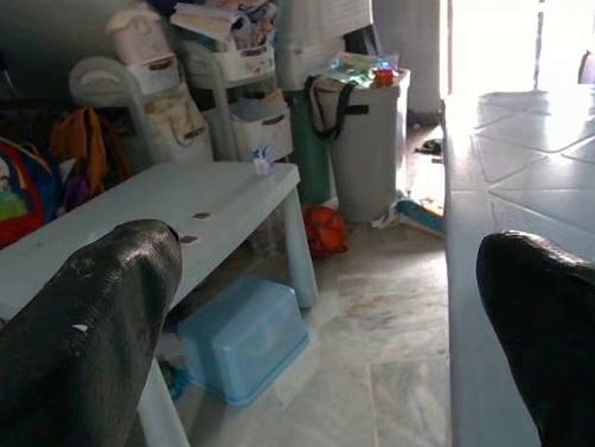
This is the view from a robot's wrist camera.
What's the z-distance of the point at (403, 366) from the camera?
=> Somewhere near 44.8 inches.
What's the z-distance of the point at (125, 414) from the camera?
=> Somewhere near 2.9 inches.
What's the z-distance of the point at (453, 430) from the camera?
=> Somewhere near 7.2 inches.
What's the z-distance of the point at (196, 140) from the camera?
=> Somewhere near 57.6 inches.
